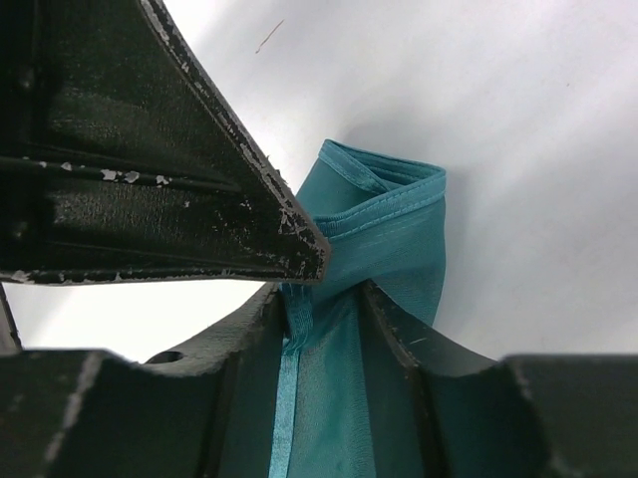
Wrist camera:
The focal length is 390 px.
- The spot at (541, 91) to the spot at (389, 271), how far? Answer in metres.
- 0.118 m
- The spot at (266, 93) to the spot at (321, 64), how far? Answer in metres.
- 0.040 m
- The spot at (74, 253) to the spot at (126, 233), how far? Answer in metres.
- 0.011 m
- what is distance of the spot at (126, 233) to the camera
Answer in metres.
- 0.092 m
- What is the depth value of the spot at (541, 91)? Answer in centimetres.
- 18.2 cm
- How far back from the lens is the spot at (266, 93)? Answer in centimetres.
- 25.2 cm
